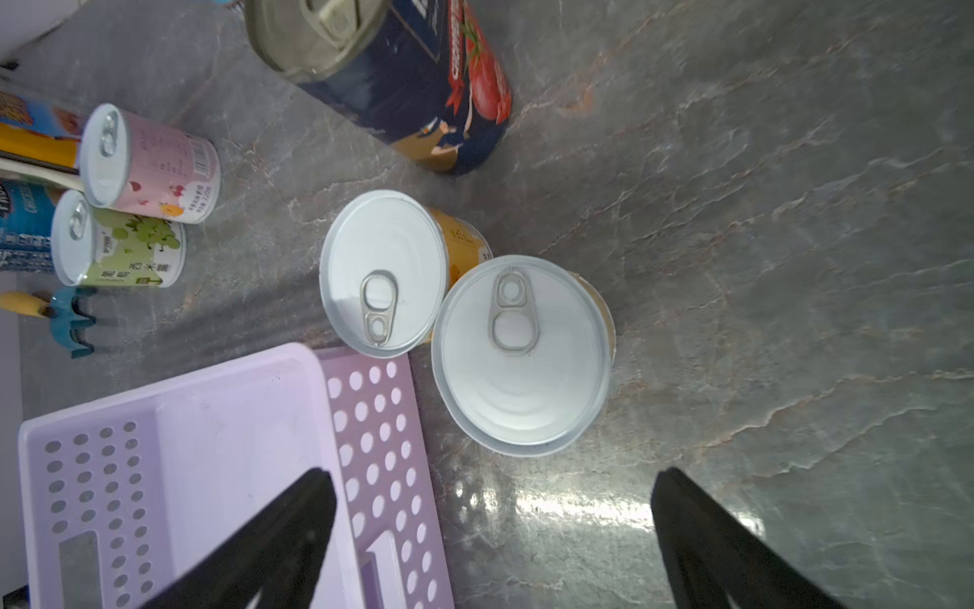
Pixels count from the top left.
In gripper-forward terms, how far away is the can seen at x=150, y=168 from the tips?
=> The forward offset of the can seen at x=150, y=168 from the gripper's fingertips along the approach axis is 0.212 m.
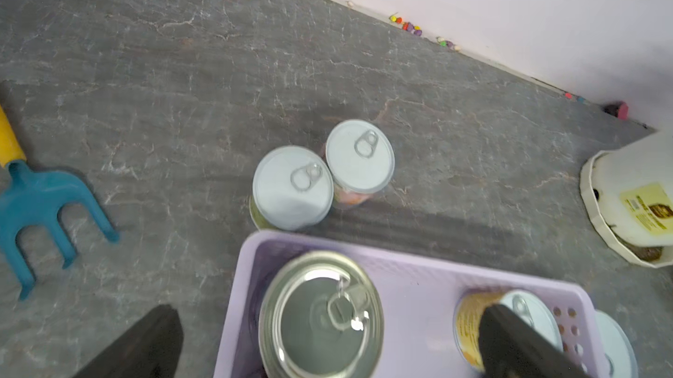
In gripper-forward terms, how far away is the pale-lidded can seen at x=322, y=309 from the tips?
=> The forward offset of the pale-lidded can seen at x=322, y=309 from the gripper's fingertips along the approach axis is 0.077 m.
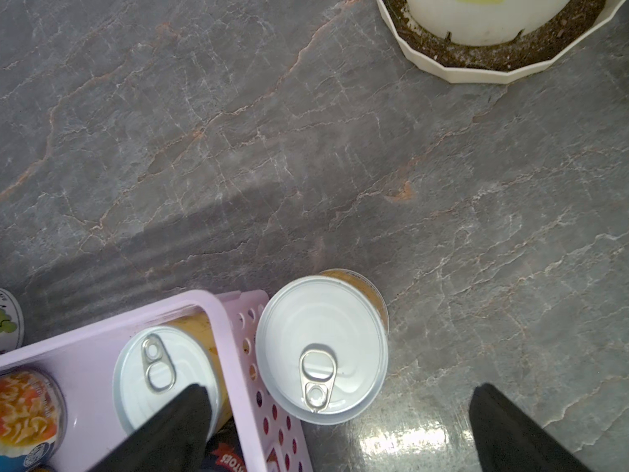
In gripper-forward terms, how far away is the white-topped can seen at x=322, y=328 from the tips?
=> The forward offset of the white-topped can seen at x=322, y=328 from the gripper's fingertips along the approach axis is 0.056 m.
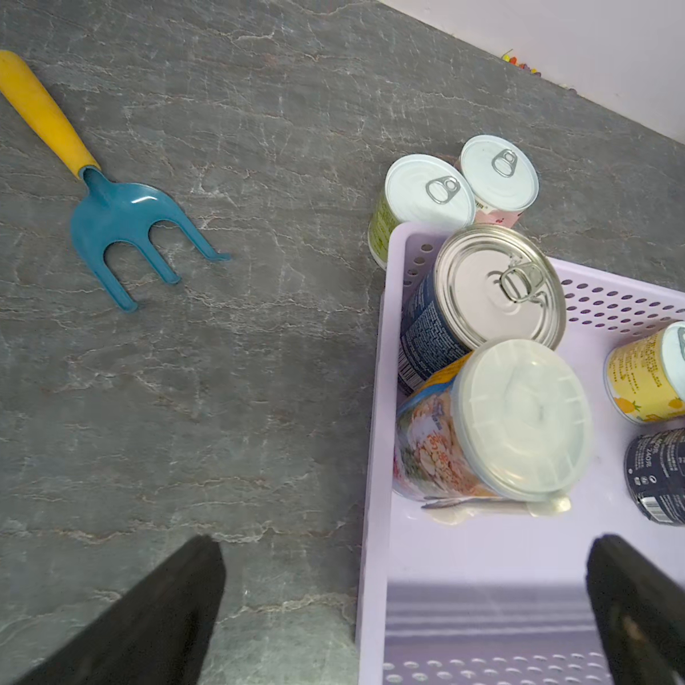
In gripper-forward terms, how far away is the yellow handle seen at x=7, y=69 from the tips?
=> The forward offset of the yellow handle seen at x=7, y=69 from the gripper's fingertips along the approach axis is 0.261 m.
